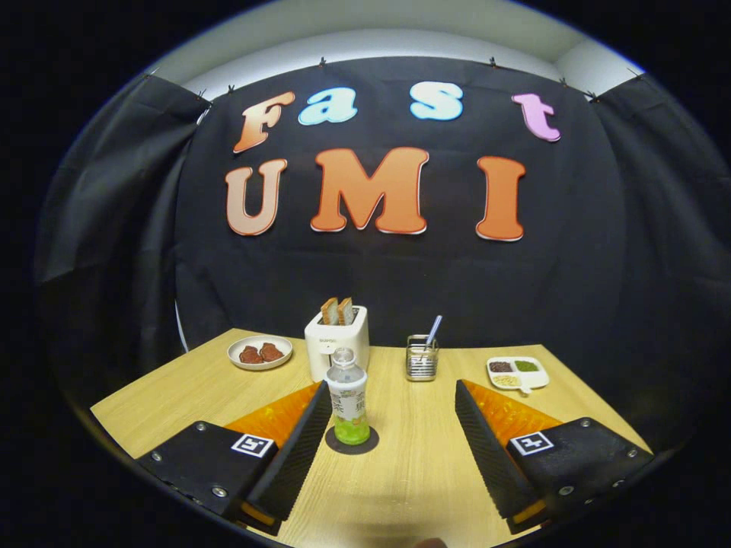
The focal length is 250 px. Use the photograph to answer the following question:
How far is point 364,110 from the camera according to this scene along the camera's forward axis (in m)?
0.69

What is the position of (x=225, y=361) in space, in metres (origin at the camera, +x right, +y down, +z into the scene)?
(-0.416, 0.279, 0.600)

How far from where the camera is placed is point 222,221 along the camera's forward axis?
0.87 meters

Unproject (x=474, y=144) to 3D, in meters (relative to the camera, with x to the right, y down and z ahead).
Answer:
(0.316, -0.462, 0.617)

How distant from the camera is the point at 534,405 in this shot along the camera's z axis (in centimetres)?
34.8

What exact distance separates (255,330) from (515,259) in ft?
3.16

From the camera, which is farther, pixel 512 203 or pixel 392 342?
pixel 392 342

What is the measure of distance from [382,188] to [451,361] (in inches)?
23.16

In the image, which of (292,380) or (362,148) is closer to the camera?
(292,380)

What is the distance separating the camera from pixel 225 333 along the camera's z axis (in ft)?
2.62

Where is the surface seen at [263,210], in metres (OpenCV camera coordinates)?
(-0.371, -0.261, 0.819)

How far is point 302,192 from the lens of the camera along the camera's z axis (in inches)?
30.15

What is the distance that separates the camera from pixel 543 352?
0.56m

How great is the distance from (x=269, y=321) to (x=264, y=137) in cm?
83.1

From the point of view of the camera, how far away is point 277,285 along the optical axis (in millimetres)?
837

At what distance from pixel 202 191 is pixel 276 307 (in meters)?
0.71

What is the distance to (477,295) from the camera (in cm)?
66.9

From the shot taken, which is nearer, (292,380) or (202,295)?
(292,380)

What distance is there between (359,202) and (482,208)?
35.8 cm

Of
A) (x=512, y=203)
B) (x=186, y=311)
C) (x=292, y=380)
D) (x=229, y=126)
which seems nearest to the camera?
(x=292, y=380)

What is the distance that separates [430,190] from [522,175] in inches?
11.86

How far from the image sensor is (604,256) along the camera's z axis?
54.0cm

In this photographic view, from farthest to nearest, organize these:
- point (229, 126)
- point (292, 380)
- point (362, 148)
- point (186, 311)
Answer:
point (186, 311)
point (229, 126)
point (362, 148)
point (292, 380)
